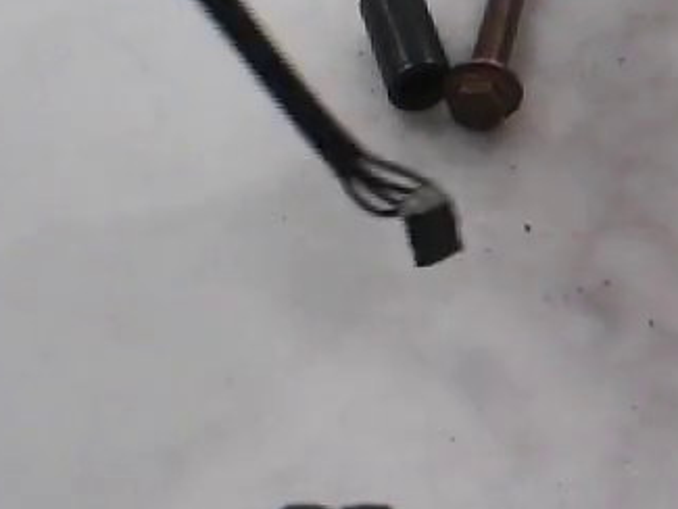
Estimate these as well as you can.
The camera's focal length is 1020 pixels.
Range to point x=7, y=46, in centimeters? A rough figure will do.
30
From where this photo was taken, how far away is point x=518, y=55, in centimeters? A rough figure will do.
28
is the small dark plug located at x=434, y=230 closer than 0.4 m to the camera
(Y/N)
Y
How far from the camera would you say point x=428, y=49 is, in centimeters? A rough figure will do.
27
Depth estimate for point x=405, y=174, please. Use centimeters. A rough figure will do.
26
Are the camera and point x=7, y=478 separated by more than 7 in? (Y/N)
Y
